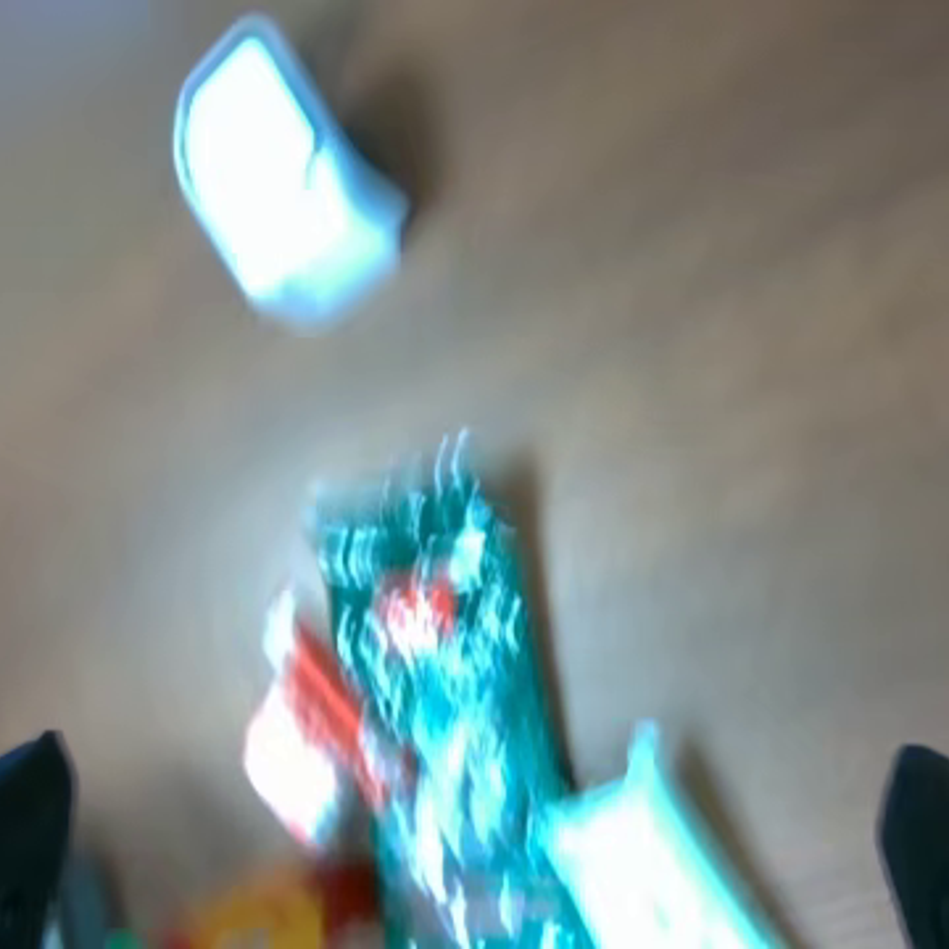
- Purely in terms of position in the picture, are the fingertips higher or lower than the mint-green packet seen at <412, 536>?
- lower
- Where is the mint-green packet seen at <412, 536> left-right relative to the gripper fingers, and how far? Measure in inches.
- left 1.5 inches
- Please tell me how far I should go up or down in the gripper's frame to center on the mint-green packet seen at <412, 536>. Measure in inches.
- down 6.4 inches
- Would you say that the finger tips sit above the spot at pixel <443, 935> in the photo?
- yes
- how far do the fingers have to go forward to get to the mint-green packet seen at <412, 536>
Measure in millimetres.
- 352 millimetres
